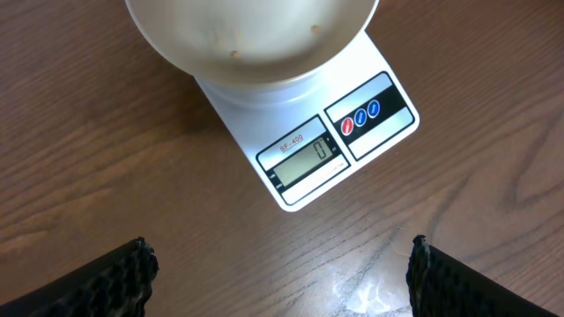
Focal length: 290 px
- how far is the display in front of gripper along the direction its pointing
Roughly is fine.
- Roughly 16 cm.
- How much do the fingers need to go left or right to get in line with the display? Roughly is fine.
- Right by 3 cm.
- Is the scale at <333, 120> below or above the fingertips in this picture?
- Above.
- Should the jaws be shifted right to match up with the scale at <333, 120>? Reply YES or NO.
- YES.
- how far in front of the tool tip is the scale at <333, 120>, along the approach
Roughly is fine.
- Roughly 17 cm.
